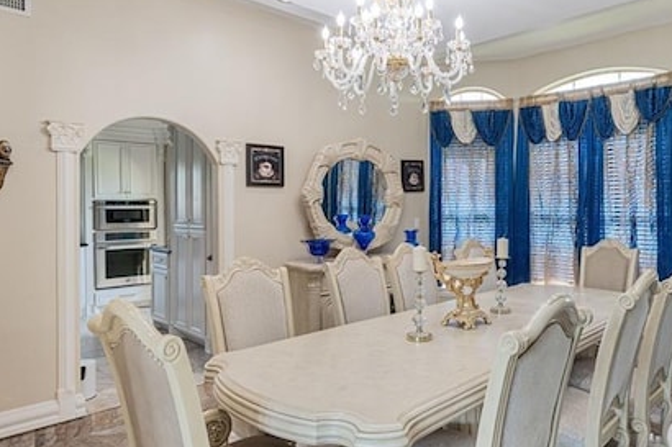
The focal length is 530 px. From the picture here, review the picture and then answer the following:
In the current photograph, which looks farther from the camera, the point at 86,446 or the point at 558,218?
the point at 558,218

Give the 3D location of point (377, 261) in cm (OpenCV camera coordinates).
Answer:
(27, 24, 335)

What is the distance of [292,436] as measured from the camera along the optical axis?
1.60 meters

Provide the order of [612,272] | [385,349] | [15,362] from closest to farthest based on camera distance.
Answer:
1. [385,349]
2. [15,362]
3. [612,272]

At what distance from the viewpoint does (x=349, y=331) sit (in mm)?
2605

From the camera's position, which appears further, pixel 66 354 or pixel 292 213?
pixel 292 213

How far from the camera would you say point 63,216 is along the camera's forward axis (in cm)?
334

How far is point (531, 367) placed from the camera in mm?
1434

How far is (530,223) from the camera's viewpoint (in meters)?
5.15

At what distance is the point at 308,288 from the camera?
4.29 metres

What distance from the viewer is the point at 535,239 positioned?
511cm

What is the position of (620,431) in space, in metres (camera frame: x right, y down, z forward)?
(1.28, 0.93, 2.26)

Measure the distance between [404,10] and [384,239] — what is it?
2.59 m

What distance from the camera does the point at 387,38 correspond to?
9.54 feet

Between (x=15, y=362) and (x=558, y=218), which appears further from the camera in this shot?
(x=558, y=218)

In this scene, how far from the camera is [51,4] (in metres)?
3.27

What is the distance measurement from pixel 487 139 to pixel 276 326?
138 inches

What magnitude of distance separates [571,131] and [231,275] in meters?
3.68

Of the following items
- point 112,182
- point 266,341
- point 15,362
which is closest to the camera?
point 266,341

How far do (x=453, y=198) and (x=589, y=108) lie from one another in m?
1.58

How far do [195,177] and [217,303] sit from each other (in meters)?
2.76

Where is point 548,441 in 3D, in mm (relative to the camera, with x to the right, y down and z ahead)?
(696, 713, 1669)

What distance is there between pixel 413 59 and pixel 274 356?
194 cm
